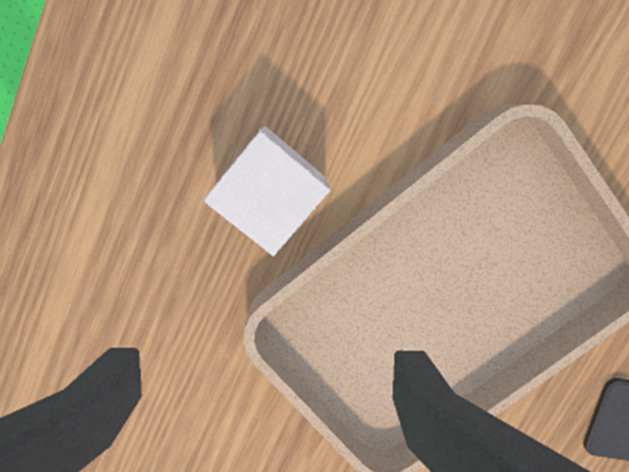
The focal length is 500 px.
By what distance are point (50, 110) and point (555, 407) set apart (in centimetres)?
46.7

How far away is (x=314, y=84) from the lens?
0.357 meters

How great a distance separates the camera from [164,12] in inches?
13.43

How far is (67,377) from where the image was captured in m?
0.408

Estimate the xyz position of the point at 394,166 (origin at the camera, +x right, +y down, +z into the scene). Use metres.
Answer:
(0.060, -0.052, 0.375)

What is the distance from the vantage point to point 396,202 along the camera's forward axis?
34.8cm

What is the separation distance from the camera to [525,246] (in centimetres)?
39.2

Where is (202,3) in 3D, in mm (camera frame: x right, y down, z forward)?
(-77, -159, 341)

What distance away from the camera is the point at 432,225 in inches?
15.13

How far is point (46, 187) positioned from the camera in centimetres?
36.9

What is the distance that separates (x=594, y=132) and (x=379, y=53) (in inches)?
6.79

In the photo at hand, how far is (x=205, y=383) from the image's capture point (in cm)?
41.5

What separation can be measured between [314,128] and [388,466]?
10.97 inches
